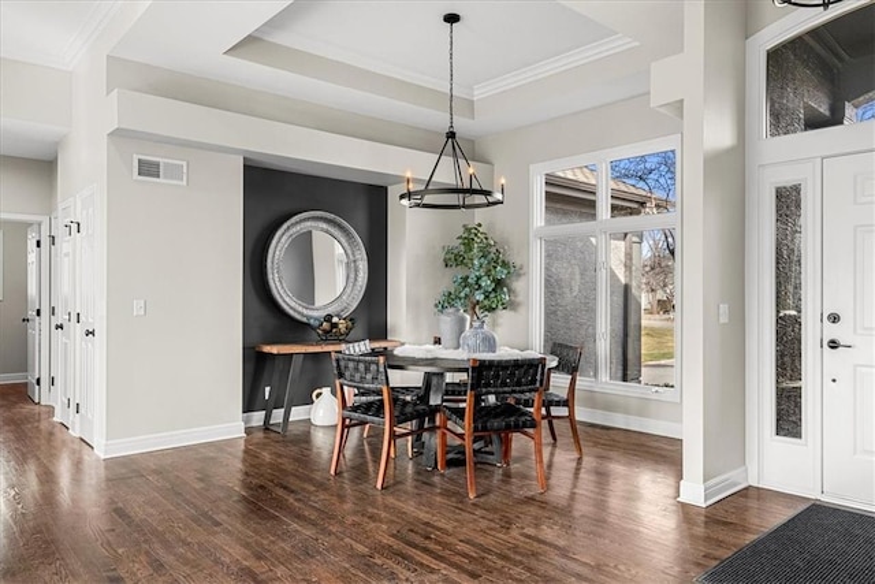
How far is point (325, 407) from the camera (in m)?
5.93
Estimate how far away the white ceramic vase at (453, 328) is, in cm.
498.4
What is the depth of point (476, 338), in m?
4.65
